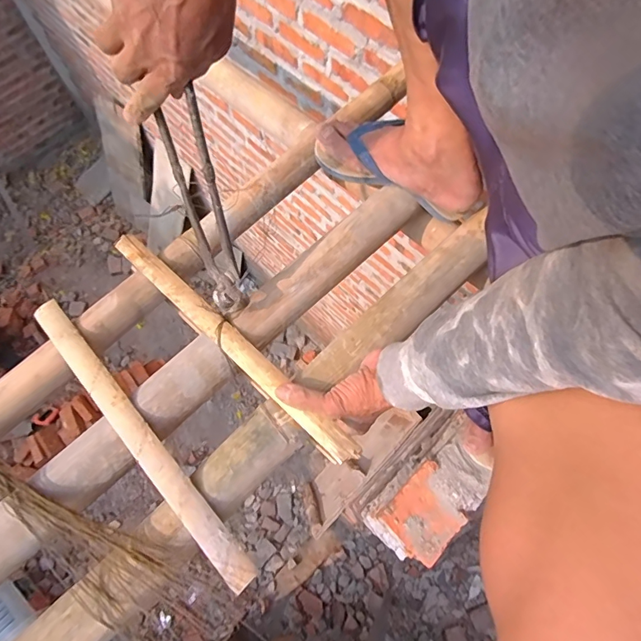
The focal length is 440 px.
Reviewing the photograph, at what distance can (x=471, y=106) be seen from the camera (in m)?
0.41

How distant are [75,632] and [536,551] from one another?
41.0 centimetres

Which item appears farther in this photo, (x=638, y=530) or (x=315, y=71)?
(x=315, y=71)

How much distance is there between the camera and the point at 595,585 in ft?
0.71

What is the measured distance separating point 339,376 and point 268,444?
109 mm

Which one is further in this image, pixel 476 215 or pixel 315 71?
pixel 315 71

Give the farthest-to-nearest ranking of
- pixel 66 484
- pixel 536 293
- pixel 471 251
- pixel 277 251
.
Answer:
pixel 277 251 > pixel 471 251 > pixel 66 484 > pixel 536 293

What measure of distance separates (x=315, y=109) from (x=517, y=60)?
3.785 feet

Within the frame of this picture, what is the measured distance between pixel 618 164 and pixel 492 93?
0.284 feet

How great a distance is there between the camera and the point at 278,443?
1.554ft

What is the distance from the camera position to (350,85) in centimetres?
107.5

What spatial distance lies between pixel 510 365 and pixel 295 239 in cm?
186.2

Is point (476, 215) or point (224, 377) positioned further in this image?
point (476, 215)

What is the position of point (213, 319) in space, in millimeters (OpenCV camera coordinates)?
(-127, -2, 520)

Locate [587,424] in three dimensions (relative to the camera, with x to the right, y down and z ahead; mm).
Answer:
(169, 66, 279)

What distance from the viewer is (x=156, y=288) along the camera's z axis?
0.55 m

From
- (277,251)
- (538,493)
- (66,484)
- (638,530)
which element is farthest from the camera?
(277,251)

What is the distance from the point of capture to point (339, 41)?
39.42 inches

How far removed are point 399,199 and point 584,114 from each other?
441 millimetres

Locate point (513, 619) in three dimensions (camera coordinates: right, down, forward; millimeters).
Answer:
(103, 159, 234)

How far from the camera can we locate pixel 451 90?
0.42 metres

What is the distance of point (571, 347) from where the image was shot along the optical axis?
273 mm

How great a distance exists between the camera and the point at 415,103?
1.613 feet
